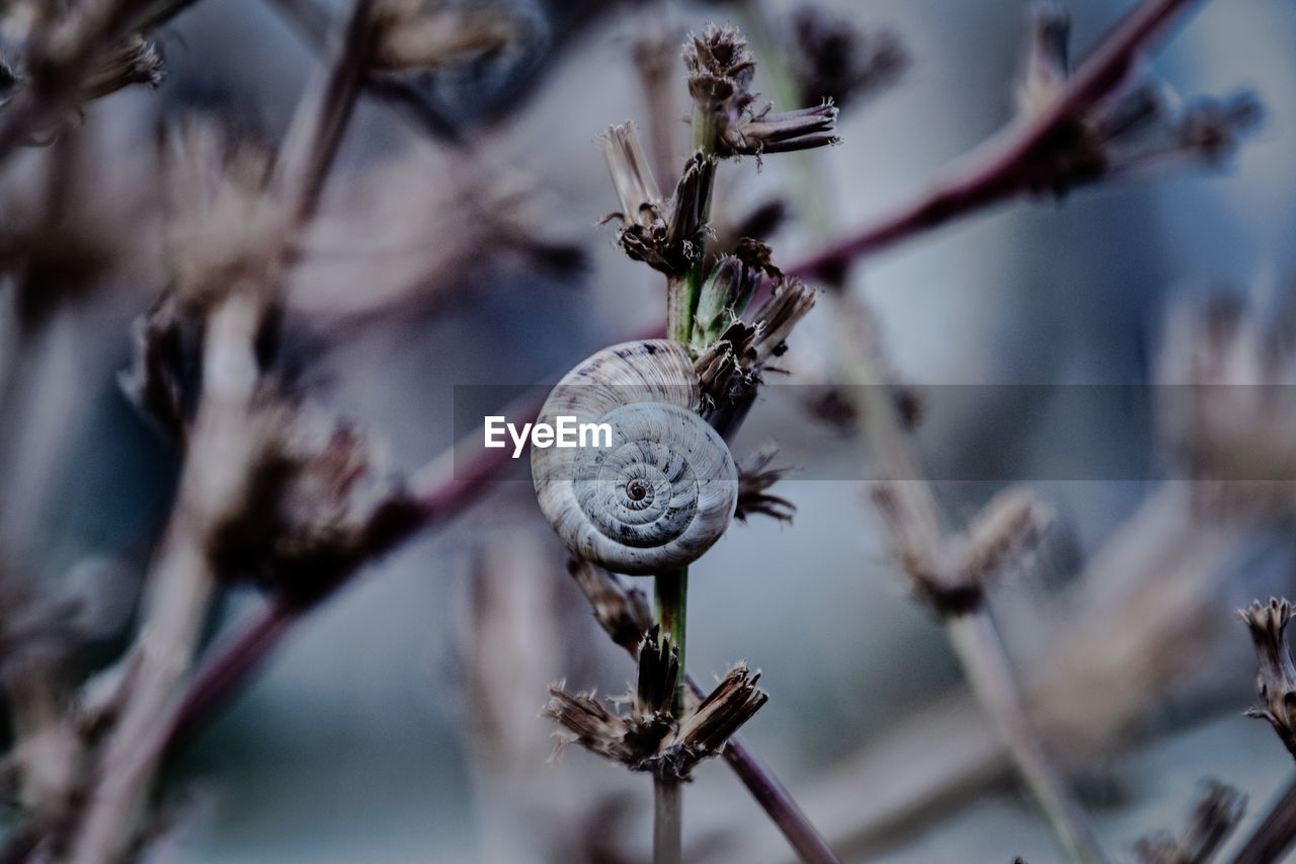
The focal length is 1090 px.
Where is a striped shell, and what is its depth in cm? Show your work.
Pixel: (640, 462)
Endpoints: (623, 345), (648, 573)
Span in the image = √((648 − 623)² + (573 − 345)²) = 229 px
Physical span ≈ 1.6 cm
Distance from the camera = focal length × physical span / span in the image = 1090 × 1.6 / 229 = 7.6 cm
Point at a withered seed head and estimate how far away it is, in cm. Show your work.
Pixel: (655, 716)
Endpoints: (546, 716), (763, 703)
Span in the image = √((763 − 546)² + (716 − 703)²) = 217 px
Physical span ≈ 1.4 cm
Distance from the camera = focal length × physical span / span in the image = 1090 × 1.4 / 217 = 7.0 cm
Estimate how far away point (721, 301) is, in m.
0.075
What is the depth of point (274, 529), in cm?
10.8
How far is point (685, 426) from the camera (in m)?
0.074
